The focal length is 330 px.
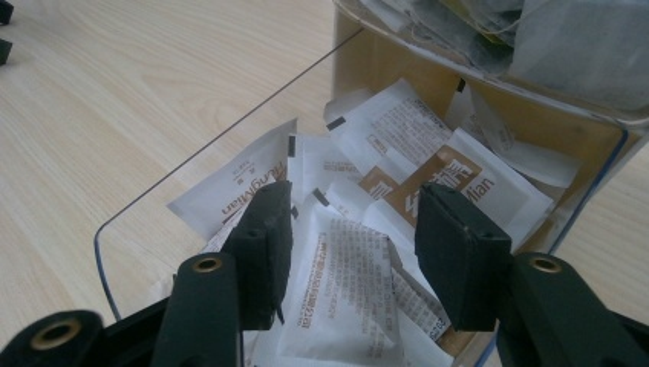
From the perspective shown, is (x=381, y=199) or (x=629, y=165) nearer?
(x=381, y=199)

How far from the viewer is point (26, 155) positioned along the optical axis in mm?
230

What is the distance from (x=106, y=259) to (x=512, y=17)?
0.692ft

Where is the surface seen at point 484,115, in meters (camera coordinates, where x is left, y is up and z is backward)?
(-0.072, 0.030, -0.149)

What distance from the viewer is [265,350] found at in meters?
0.104

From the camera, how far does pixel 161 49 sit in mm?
322

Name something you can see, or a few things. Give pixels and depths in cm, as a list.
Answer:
- printed white sachet [345, 294]: 11.6 cm

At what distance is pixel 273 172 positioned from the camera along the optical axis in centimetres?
16.1

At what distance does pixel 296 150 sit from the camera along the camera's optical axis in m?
0.152

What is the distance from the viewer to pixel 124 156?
0.229 metres

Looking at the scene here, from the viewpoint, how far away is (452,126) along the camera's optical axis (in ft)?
0.526

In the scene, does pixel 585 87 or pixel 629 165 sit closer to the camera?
pixel 585 87

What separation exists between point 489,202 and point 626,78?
60 millimetres

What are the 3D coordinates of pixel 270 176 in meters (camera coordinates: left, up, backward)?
(0.026, 0.003, -0.162)

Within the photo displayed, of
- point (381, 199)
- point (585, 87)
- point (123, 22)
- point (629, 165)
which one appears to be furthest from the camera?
point (123, 22)

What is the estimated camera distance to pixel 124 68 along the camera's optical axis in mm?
301

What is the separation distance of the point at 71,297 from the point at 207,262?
0.149 m

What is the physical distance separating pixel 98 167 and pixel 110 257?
0.250 feet
